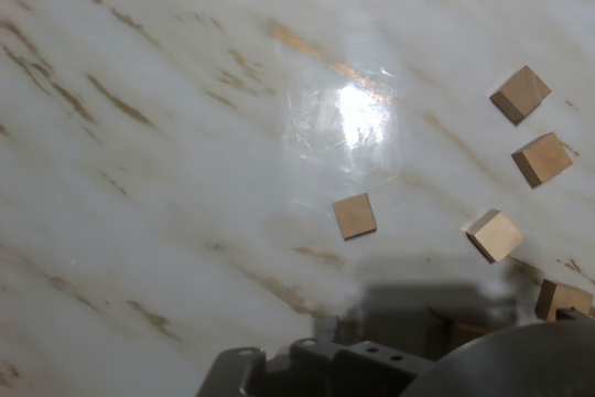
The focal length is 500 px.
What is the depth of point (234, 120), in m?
0.422
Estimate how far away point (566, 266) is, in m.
0.426
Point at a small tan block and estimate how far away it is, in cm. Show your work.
Pixel: (356, 222)
Opposite edges: (349, 198), (360, 233)
Size in the image = √((360 - 349)² + (233 - 198)²) = 37 px
Actual size ≈ 3.0 cm
Distance = focal length · actual size / size in the image = 500 · 3.0 / 37 = 40.5 cm
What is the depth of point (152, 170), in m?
0.423
